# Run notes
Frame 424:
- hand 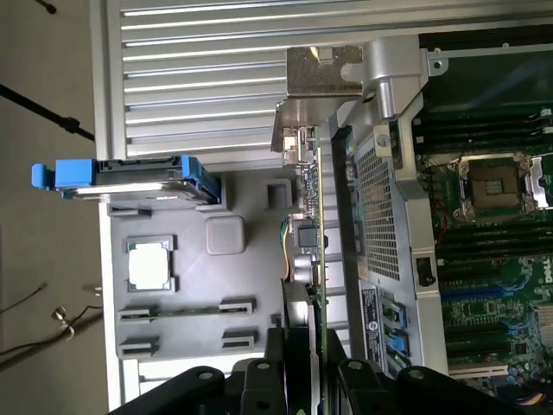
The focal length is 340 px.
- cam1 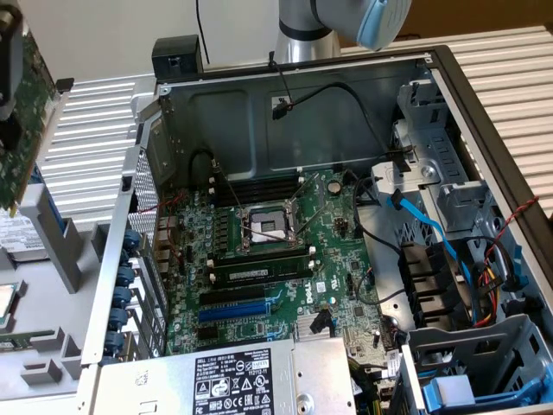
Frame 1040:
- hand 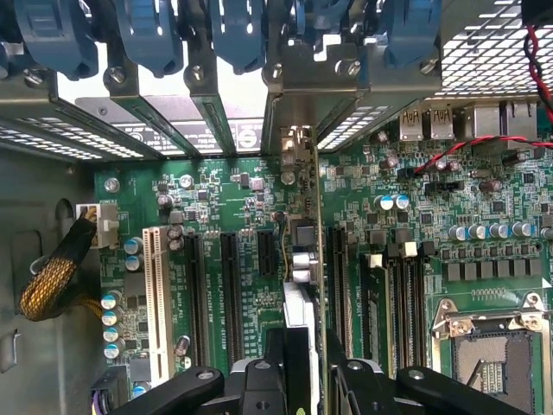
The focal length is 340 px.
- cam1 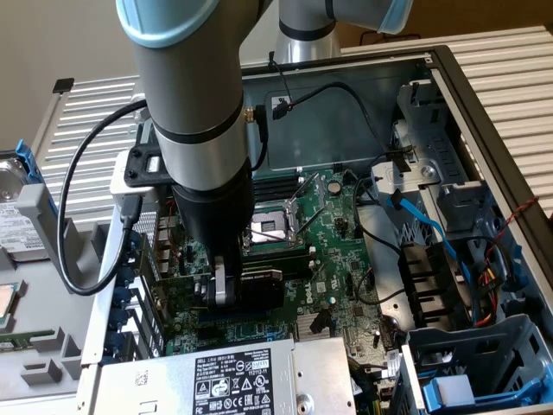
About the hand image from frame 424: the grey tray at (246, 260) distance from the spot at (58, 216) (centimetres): 116.4
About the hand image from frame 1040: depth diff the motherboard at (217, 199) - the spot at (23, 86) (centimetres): 11.3
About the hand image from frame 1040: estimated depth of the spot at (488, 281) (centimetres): 20.7
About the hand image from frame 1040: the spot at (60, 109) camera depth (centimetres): 9.3
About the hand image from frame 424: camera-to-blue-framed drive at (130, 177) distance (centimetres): 24.9
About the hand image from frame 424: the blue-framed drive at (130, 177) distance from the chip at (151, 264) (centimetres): 15.8
